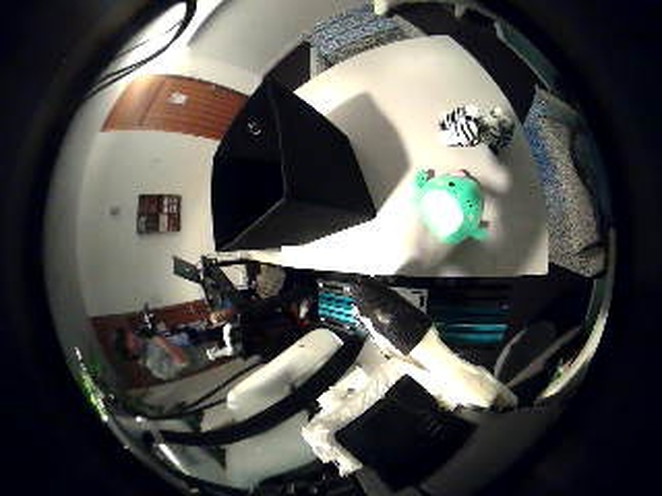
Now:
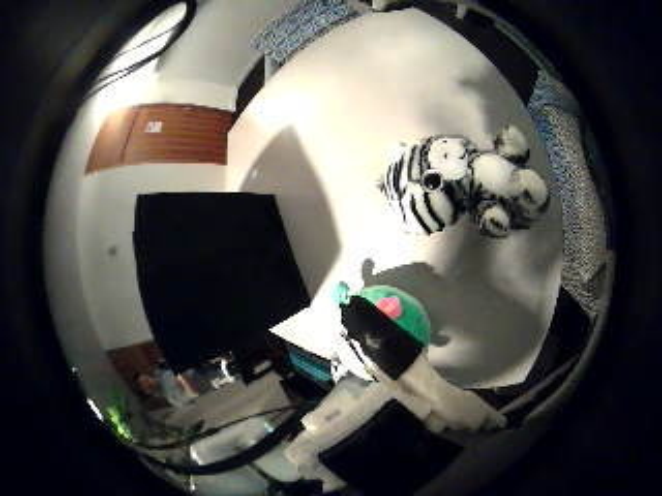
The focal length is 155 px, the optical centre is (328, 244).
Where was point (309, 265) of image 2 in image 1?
[379, 181]
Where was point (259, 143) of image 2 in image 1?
[331, 103]
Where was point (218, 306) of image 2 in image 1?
[330, 169]
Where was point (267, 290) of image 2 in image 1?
[355, 184]
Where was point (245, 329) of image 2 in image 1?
[345, 198]
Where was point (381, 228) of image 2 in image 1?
[438, 151]
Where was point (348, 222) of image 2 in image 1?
[416, 148]
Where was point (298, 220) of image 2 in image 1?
[373, 150]
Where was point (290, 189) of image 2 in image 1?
[366, 131]
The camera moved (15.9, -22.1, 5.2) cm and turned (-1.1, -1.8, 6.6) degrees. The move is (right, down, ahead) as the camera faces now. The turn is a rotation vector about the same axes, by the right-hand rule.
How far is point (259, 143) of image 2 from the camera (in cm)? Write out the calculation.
In image 1: (331, 103)
Lens distortion: too large to triangulate
Depth ~ 36.5 cm
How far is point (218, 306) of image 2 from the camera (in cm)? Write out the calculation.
In image 1: (330, 169)
Lens distortion: too large to triangulate
Depth ~ 18.9 cm
